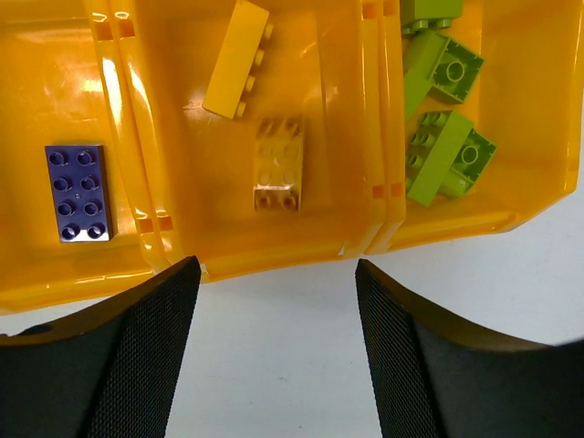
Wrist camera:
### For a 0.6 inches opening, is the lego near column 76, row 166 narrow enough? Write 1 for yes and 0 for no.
0

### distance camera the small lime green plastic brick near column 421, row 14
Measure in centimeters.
Approx. 21.0 centimeters.

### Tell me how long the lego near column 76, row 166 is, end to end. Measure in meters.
Approx. 0.061 meters.

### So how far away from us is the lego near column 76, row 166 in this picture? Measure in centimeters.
Approx. 22.6 centimeters.

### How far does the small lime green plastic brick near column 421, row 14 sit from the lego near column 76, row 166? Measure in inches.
Approx. 9.1 inches.

